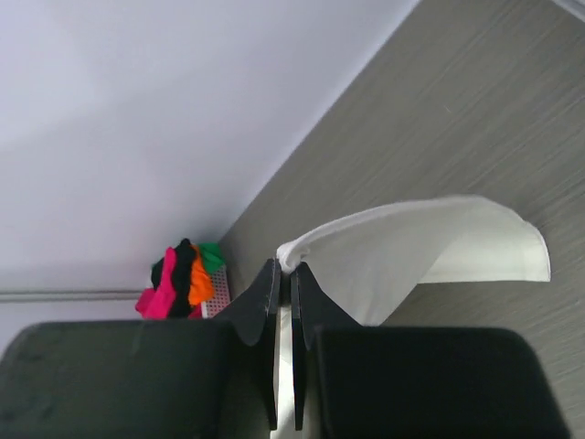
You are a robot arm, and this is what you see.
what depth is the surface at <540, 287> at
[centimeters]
44.5

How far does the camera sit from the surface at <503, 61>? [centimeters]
51.9

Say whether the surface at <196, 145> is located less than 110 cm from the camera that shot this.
Yes

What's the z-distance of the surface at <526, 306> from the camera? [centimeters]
45.4

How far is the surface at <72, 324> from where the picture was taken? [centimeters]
3.5

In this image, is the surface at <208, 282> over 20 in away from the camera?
Yes

